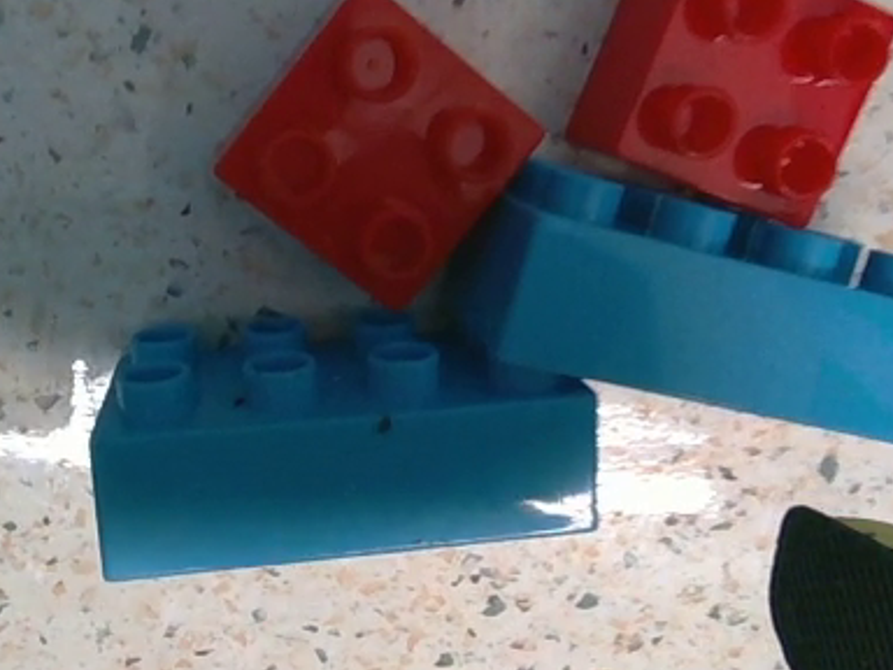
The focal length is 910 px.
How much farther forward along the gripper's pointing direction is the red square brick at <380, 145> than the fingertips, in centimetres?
approx. 4.0cm
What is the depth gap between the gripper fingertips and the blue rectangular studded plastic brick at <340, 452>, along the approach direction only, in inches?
approx. 0.8in
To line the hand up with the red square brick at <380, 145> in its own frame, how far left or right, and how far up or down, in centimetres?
0.3cm to the right, then 3.0cm up
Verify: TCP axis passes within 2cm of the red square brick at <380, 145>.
nope
